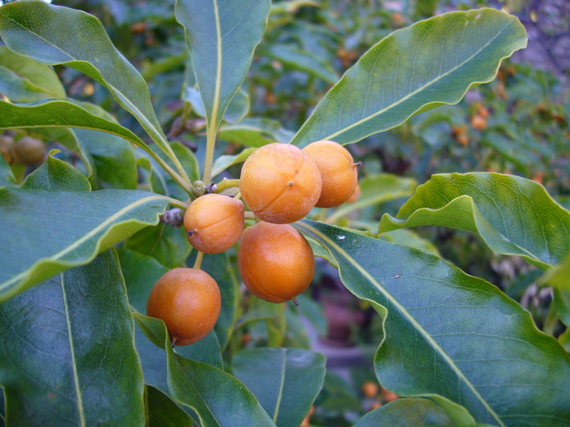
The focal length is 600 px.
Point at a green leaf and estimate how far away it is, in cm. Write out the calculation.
Pixel: (413, 74)
Edges: (291, 141), (517, 19)
Size in pixels = √((517 - 291)² + (141 - 19)²) = 257 px
True size ≈ 5.0 cm
Distance from the camera = focal length × true size / size in pixels = 600 × 5.0 / 257 = 11.7 cm
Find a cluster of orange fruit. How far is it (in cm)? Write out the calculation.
Pixel: (260, 243)
Edges: (167, 328), (339, 144)
Size in pixels = √((339 - 167)² + (328 - 144)²) = 252 px
True size ≈ 4.0 cm
Distance from the camera = focal length × true size / size in pixels = 600 × 4.0 / 252 = 9.5 cm
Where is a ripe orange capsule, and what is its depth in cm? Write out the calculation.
Pixel: (279, 183)
Edges: (247, 159), (312, 207)
Size in pixels = √((312 - 247)² + (207 - 159)²) = 81 px
True size ≈ 1.2 cm
Distance from the camera = focal length × true size / size in pixels = 600 × 1.2 / 81 = 8.9 cm
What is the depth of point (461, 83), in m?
0.112
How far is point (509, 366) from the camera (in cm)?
8.8
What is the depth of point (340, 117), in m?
0.119
